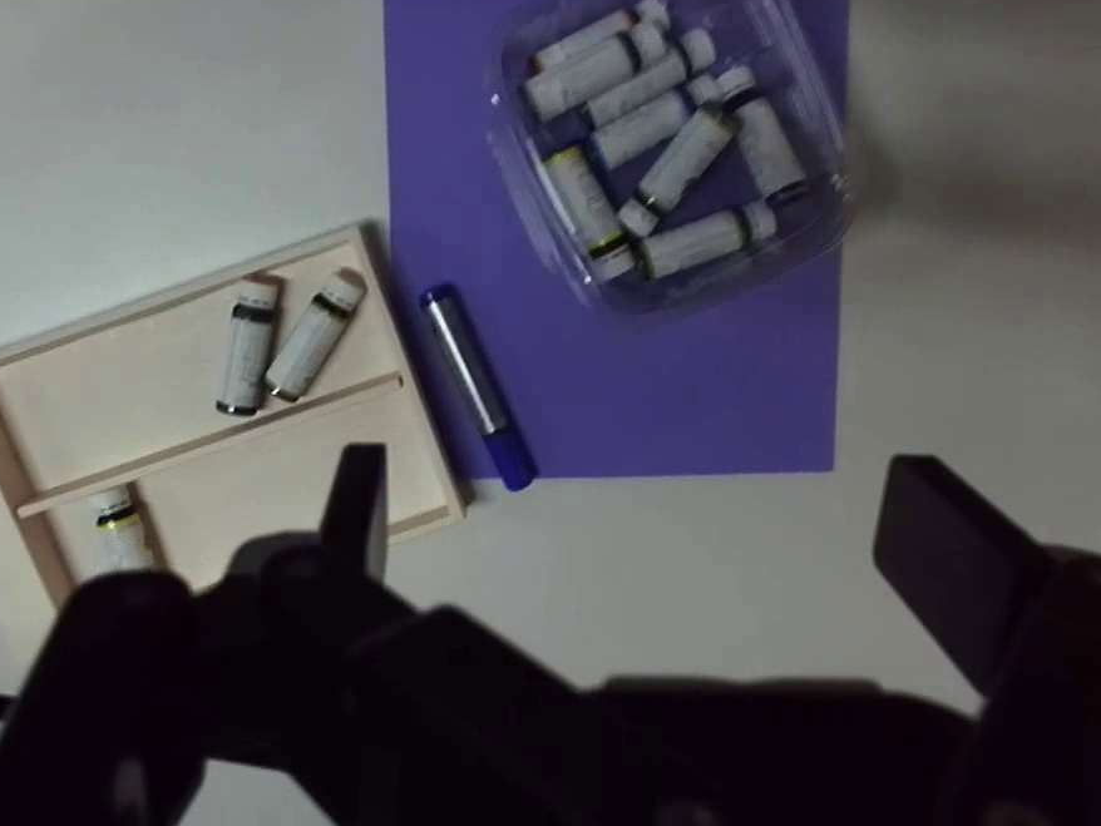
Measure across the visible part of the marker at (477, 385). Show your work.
Physical size: about 12.8 cm
Opposite edges: (434, 287), (523, 487)
Size in the image = sqrt((523 - 434)^2 + (487 - 287)^2) = 219 px
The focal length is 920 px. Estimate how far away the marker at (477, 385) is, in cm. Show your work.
Distance = focal length * physical size / size in the image = 920 * 12.8 / 219 = 53.8 cm
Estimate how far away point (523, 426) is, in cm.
54.7
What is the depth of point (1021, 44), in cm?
51.3
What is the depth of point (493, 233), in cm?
53.1
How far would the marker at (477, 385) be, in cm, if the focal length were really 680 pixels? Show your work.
Distance = focal length * physical size / size in the image = 680 * 12.8 / 219 = 39.7 cm
